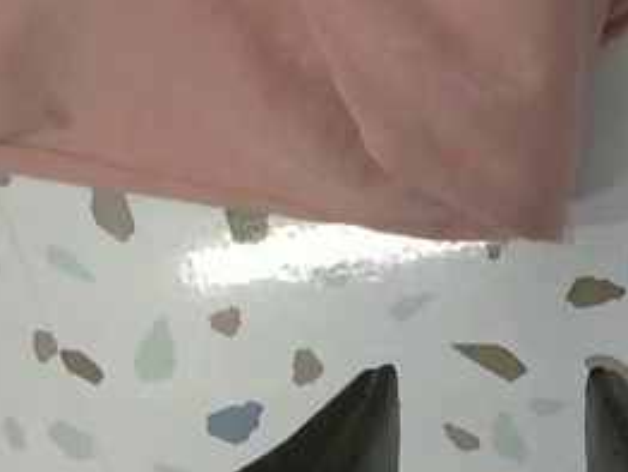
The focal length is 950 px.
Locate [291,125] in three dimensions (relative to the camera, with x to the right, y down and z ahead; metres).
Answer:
(-0.004, -0.024, 0.213)

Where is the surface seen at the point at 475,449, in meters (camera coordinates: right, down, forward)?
(0.041, 0.054, 0.235)

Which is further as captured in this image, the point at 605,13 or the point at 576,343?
the point at 576,343

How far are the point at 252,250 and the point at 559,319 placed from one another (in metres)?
0.08

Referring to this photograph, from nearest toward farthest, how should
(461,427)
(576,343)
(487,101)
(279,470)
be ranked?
(279,470)
(487,101)
(576,343)
(461,427)

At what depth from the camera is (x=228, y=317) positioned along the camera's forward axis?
0.25 meters

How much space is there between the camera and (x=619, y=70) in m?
0.19

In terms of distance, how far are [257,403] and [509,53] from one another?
13.4cm

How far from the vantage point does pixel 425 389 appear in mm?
236

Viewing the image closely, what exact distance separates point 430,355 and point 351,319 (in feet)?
0.07

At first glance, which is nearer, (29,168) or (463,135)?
(463,135)

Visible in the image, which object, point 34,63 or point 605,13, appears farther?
point 34,63

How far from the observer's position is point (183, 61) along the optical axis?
0.723ft

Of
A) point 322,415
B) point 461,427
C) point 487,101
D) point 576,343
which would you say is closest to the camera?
point 322,415

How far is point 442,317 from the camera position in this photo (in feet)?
0.74

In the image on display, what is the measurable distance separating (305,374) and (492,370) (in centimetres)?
5.1

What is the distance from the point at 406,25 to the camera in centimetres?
16.7

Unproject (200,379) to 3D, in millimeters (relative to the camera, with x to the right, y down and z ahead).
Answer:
(-30, 39, 265)

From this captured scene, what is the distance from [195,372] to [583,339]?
0.11 m

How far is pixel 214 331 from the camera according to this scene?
25.7 centimetres

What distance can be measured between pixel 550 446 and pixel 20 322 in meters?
0.15

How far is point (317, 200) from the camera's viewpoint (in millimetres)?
222

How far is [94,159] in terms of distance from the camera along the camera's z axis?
24.8 centimetres
